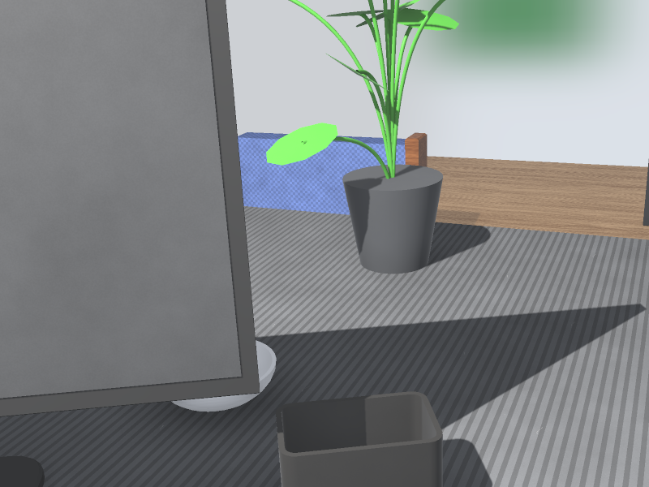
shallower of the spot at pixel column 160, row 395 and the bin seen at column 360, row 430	spot at pixel column 160, row 395
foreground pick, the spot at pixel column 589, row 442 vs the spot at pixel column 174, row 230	spot at pixel column 174, row 230
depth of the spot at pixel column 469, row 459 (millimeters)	510
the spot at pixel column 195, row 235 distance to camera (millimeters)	393
